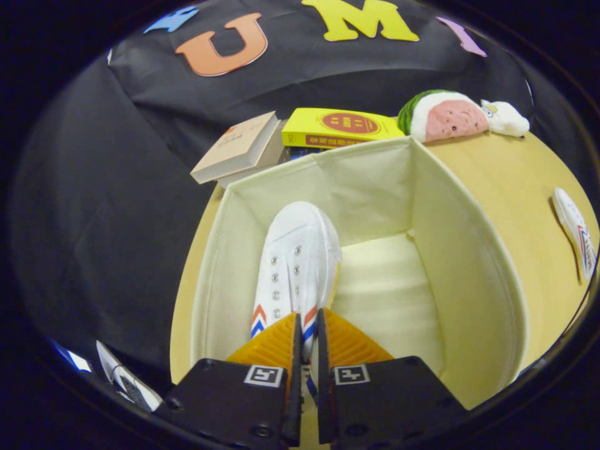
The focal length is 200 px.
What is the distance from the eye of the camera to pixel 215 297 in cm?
13.1

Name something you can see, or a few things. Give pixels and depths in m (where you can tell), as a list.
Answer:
- yellow book (336, 127): 0.368 m
- tan book (240, 147): 0.374 m
- white canvas shoe (295, 256)
- watermelon-slice plush (444, 115): 0.296 m
- cream fabric storage box (467, 262): 0.105 m
- small white plush (505, 119)

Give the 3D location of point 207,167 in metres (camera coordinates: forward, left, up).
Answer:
(0.382, 0.198, 0.140)

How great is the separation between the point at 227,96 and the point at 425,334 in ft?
2.755

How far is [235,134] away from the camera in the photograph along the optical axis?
17.86 inches

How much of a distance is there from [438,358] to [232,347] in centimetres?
22.1

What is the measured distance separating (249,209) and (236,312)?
4.87 inches

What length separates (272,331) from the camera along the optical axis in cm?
10.6

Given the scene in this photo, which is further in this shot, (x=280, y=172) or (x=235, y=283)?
(x=280, y=172)

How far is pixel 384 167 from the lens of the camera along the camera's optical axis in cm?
17.5

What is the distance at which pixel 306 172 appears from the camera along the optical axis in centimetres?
18.7

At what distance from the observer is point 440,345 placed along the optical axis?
144 millimetres

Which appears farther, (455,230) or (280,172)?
(280,172)

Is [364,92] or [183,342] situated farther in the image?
[364,92]

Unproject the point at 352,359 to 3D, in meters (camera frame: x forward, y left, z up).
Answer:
(0.073, -0.024, -0.074)

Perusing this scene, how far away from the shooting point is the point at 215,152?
1.358 feet

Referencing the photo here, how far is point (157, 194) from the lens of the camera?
2.032 ft

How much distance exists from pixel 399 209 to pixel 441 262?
8.8cm
